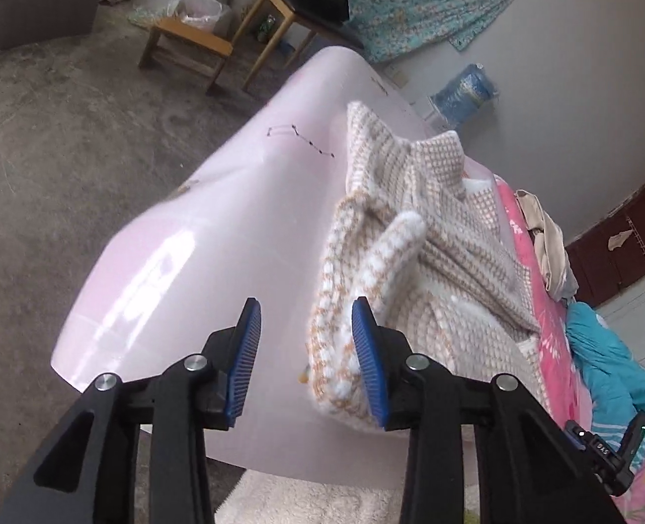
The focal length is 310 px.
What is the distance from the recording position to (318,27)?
904mm

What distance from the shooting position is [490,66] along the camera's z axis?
56.71 inches

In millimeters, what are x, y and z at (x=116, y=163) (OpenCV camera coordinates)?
(-532, -242, 626)

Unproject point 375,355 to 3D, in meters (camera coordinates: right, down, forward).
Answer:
(0.016, 0.028, 0.087)

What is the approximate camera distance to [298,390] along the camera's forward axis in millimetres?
186

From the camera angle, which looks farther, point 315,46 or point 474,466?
point 315,46

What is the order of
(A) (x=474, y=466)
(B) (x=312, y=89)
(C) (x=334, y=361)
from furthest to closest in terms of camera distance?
1. (B) (x=312, y=89)
2. (A) (x=474, y=466)
3. (C) (x=334, y=361)

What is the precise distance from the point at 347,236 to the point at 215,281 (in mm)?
114

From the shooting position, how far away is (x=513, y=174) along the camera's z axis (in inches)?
79.75

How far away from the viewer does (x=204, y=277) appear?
18.4 centimetres

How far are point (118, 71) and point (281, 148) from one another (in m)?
0.939

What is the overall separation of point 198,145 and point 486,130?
1.918 m

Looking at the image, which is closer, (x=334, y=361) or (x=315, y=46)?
(x=334, y=361)

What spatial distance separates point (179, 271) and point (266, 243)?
0.067 metres

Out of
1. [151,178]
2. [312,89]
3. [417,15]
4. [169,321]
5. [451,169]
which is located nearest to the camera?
[169,321]

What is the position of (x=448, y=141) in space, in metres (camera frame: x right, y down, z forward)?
(0.226, -0.207, 0.476)

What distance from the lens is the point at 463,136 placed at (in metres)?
1.880

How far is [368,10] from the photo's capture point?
130.9 cm

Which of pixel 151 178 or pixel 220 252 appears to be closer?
pixel 220 252

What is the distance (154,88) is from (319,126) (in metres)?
0.835

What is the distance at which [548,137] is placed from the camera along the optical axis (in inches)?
67.09

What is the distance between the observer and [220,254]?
196 mm

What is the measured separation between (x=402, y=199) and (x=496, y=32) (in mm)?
1883
